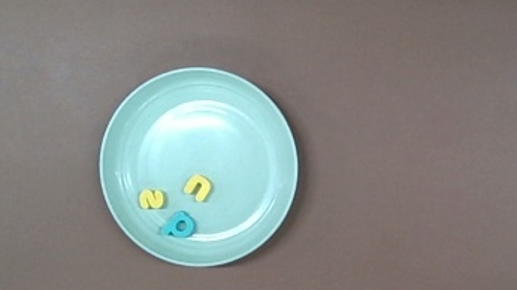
How far is the green plate near (239, 133) from where the picture was taken (mm)? Answer in JSON. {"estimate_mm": 595}
Can you tell whether the green plate near (239, 133) is broader than 480 mm? Answer in JSON. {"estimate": false}
